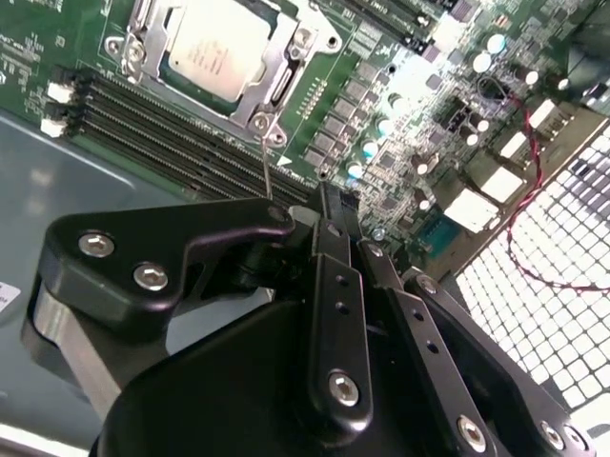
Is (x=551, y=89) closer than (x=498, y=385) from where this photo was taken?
No

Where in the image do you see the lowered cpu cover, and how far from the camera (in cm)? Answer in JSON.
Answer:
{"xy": [274, 54], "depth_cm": 18.0}

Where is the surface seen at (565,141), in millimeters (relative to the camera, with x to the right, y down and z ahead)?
(122, -40, 174)

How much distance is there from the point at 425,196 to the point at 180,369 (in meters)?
0.18

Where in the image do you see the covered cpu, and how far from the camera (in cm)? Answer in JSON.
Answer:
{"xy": [214, 49], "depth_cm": 17.9}

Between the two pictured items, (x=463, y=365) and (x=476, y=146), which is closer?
(x=463, y=365)

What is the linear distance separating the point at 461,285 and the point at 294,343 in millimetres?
144

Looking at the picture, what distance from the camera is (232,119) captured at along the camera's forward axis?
0.647ft

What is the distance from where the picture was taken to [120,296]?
0.07 metres

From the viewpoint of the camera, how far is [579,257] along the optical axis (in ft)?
0.47

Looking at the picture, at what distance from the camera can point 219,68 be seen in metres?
0.18

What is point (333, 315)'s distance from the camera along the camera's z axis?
8.0 centimetres

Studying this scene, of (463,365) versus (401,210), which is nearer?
(463,365)

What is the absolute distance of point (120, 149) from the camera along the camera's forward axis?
21.4 centimetres

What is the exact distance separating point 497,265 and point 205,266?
0.476 feet

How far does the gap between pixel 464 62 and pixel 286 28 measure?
0.09m

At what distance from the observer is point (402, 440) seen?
0.220 feet

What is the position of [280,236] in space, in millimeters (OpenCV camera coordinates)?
(-7, 3, 107)

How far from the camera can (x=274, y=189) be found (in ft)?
0.73
